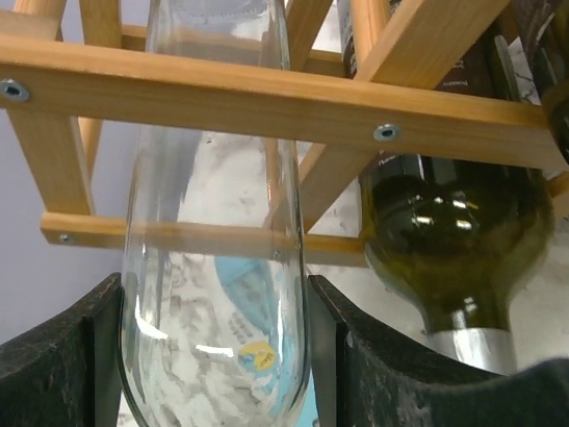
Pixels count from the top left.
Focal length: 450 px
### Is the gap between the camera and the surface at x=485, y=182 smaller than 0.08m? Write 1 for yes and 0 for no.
0

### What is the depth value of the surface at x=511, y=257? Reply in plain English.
Measured from the camera, the surface at x=511, y=257 is 0.170m away.

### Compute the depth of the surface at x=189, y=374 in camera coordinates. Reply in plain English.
The estimated depth of the surface at x=189, y=374 from the camera is 0.112m.

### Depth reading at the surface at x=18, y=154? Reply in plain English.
The distance between the lens and the surface at x=18, y=154 is 0.337m.

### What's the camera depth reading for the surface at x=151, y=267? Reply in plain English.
In camera coordinates, the surface at x=151, y=267 has a depth of 0.121m.

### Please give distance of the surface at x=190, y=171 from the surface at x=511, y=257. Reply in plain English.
The estimated distance from the surface at x=511, y=257 to the surface at x=190, y=171 is 0.119m.

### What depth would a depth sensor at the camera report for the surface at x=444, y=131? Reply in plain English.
In this image, the depth of the surface at x=444, y=131 is roughly 0.135m.

